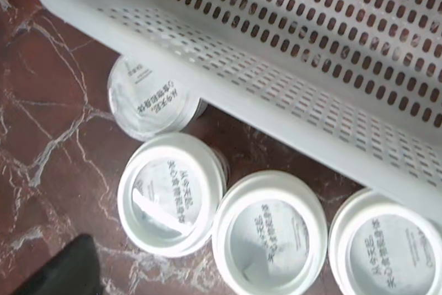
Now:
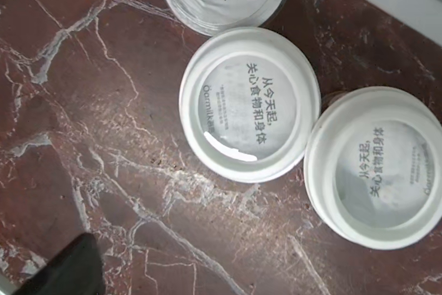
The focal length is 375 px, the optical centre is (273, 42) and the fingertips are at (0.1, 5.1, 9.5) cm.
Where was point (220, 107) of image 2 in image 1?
[150, 197]
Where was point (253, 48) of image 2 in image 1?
[170, 149]
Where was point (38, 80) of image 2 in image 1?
[33, 183]
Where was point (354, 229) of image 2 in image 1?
[245, 290]
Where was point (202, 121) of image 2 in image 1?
[135, 209]
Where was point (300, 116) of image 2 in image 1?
[206, 199]
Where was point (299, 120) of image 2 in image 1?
[205, 203]
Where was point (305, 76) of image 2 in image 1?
[208, 168]
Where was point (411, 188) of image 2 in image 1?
[297, 253]
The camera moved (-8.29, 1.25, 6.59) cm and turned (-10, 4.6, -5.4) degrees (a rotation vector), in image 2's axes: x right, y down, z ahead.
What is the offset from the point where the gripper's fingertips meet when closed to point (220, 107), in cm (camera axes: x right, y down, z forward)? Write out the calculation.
In image 1: (150, 197)
Lens distortion: small
Without the rotation = (150, 197) rotated by (10, -4.6, 5.4) degrees = (112, 115)
Parallax in x = 112 - 220 = -108 px
Pixels from centre = 112 - 273 = -161 px
Depth = (focal length · move right - pixels from centre · move ahead) / parallax = (375 · (-8.29) - (-161) · 6.59) / (-108) = (-3108.75 - (-1060.99)) / (-108) = -2047.76 / (-108) = 19.0 cm
Right of the camera ≈ -2.7 cm
Down from the camera ≈ 3.1 cm
Offset = (right, down, depth) - fingertips = (-2.7, 3.1, 19.0) - (0.1, 5.1, 9.5) = (-2.8, -2.0, 9.5) cm
Between the fingers? no
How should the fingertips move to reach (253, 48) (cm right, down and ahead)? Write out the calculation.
In image 1: (170, 149)
Lens distortion: small
Without the rotation = (170, 149) rotated by (10, -4.6, 5.4) degrees = (134, 71)
Parallax in x = 134 - 253 = -119 px
Pixels from centre = 134 - 273 = -139 px
Depth = (focal length · move right - pixels from centre · move ahead) / parallax = (375 · (-8.29) - (-139) · 6.59) / (-119) = (-3108.75 - (-916.01)) / (-119) = -2192.74 / (-119) = 18.4 cm
Right of the camera = (x - centre x) · depth / focal length = (253 - 273) · 18.4 / 375 = -1.0 cm
Down from the camera = (y - centre y) · depth / focal length = (48 - 42) · 18.4 / 375 = 0.3 cm
Offset = (right, down, depth) - fingertips = (-1.0, 0.3, 18.4) - (0.1, 5.1, 9.5) = (-1.1, -4.8, 8.9) cm
Between the fingers? no
